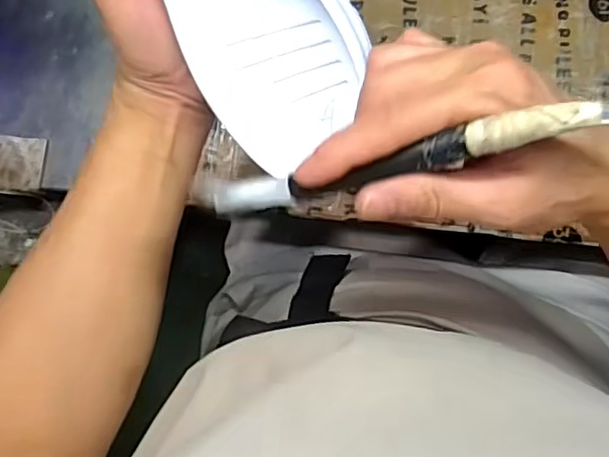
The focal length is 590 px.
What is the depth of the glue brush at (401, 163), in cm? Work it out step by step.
Edges: (195, 204), (602, 114)
Real size across the line of sight ≈ 17.3 cm
Apparent size = √((602 − 195)² + (204 − 114)²) = 417 px
Distance = focal length × real size / apparent size = 590 × 17.3 / 417 = 24.5 cm
